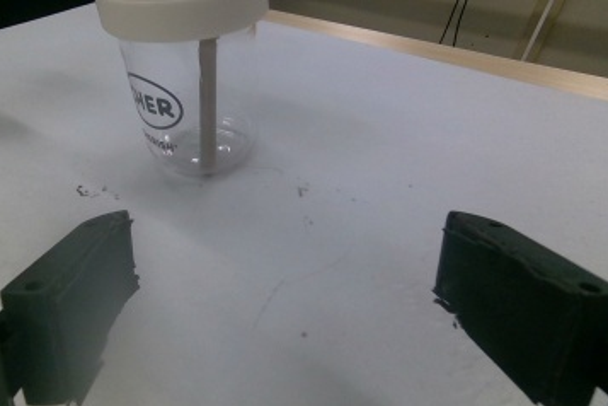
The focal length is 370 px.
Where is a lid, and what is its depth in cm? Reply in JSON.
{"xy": [138, 21], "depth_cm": 15.5}
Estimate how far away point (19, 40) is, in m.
0.425
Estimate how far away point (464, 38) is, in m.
1.254
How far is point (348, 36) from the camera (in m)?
0.448
